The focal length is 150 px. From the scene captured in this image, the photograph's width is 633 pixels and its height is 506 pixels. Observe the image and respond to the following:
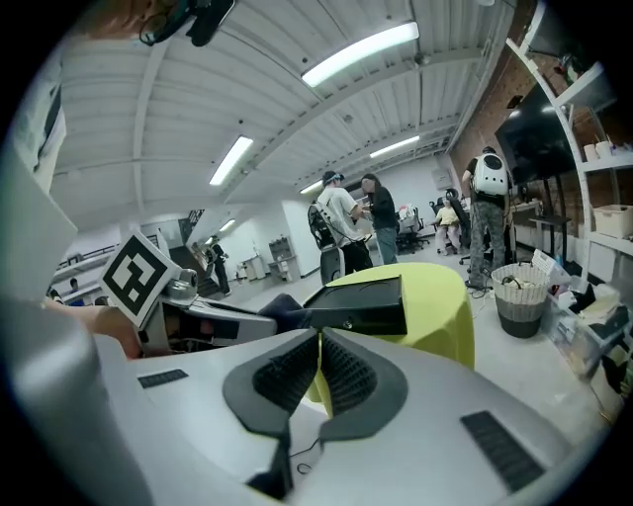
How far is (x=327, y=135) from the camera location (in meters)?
2.586

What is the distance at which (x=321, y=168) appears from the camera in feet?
13.171

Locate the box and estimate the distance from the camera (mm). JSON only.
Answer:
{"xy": [361, 301], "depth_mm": 330}

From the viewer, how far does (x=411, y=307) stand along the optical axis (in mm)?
350

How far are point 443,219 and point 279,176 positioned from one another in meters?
4.165

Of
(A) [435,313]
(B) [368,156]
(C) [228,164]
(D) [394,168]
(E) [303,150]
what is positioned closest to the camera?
(A) [435,313]

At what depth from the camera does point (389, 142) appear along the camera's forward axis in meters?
3.018

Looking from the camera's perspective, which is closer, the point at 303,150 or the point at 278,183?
the point at 303,150

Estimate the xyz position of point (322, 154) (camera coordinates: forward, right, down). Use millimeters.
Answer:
(3298, 61, -2550)

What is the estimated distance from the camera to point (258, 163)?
2.564 metres

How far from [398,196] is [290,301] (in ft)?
18.228

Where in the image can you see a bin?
(519, 297)

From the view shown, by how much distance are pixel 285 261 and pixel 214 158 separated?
3057 mm

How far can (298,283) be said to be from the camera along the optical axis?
4.017m

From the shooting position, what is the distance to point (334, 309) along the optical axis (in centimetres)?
33.9

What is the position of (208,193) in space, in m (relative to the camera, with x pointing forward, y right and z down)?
(3.086, -2.848, -1.608)

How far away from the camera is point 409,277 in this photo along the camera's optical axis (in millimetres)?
535

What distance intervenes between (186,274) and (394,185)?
5.720 meters

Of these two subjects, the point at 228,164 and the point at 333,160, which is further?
the point at 333,160
